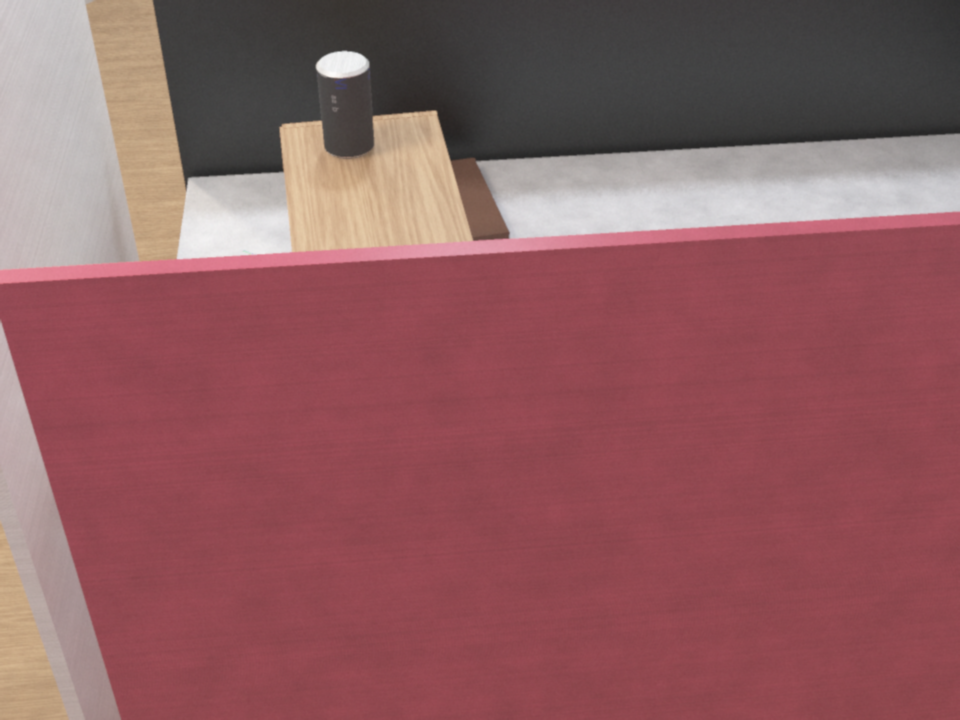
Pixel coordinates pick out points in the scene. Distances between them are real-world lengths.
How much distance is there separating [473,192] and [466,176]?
51mm

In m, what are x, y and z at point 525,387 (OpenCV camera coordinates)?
(0.042, 0.026, 1.230)

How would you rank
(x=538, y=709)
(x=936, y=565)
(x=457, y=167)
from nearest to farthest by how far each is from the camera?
(x=936, y=565) < (x=538, y=709) < (x=457, y=167)

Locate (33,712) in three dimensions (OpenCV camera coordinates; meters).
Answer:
(-0.853, 0.673, 2.517)

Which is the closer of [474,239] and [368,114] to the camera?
[368,114]

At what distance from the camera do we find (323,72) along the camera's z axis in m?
1.632

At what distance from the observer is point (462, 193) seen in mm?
2128

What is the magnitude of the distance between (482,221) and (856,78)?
71.0cm

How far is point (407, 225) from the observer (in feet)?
5.187

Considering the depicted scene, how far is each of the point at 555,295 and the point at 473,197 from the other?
978mm

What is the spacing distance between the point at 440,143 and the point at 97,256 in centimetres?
60.3

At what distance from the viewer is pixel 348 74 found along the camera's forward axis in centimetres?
162.6

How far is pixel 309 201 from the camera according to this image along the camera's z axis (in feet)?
5.330

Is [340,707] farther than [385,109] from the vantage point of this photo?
No

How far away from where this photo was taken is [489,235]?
6.679ft

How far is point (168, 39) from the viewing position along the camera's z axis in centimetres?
207.9

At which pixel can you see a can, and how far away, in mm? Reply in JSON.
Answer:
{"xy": [346, 104], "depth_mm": 1649}

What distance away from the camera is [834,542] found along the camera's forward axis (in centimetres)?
140.9
